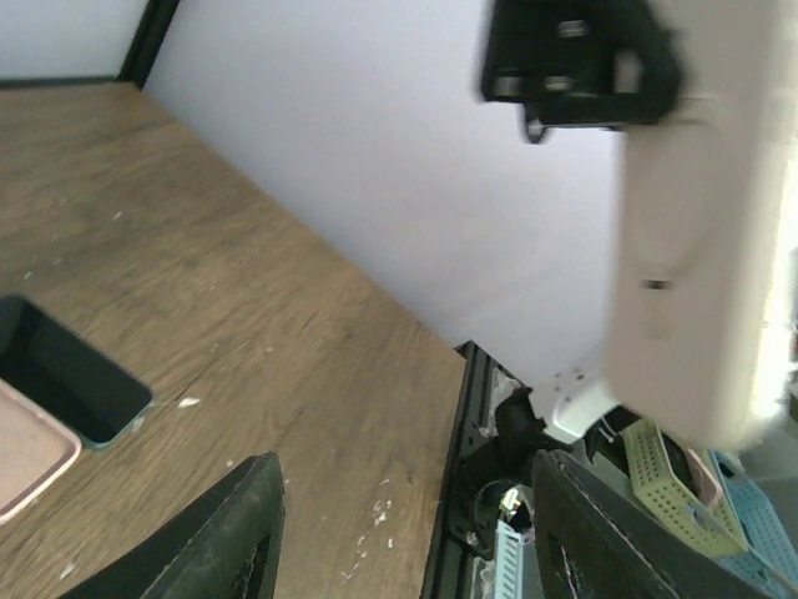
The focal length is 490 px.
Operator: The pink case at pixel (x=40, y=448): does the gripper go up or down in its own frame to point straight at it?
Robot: In gripper coordinates, pointing straight at the pink case at pixel (x=40, y=448) requires the gripper to move down.
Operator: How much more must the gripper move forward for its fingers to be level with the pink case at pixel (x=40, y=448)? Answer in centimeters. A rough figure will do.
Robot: Ignoring sideways offset, the pink case at pixel (x=40, y=448) is ahead of the fingertips along the tool axis by 20 centimeters.
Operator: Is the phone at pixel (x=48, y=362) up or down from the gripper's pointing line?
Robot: For pointing at the phone at pixel (x=48, y=362), the required vertical shift in the tool frame is down.
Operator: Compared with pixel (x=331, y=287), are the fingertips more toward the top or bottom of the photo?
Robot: The fingertips are nearer the bottom of the photo than pixel (x=331, y=287).
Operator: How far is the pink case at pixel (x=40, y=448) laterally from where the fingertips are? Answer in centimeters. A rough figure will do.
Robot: The lateral offset of the pink case at pixel (x=40, y=448) from the gripper fingertips is 26 centimeters to the left.
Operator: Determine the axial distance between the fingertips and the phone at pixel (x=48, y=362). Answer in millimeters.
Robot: The remaining forward travel before the fingers are even with the phone at pixel (x=48, y=362) is 260 millimeters.
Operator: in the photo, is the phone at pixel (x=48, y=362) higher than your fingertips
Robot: Yes.
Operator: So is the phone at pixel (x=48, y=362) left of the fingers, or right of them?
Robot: To reach the phone at pixel (x=48, y=362), the hand has to go left.
